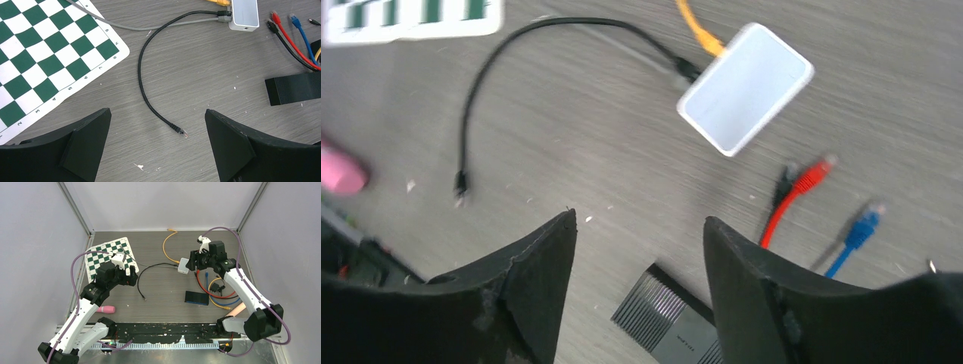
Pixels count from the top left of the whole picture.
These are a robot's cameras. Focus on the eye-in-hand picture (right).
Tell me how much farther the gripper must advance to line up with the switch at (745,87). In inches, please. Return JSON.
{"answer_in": 6.6}
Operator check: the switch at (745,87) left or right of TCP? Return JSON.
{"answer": "right"}
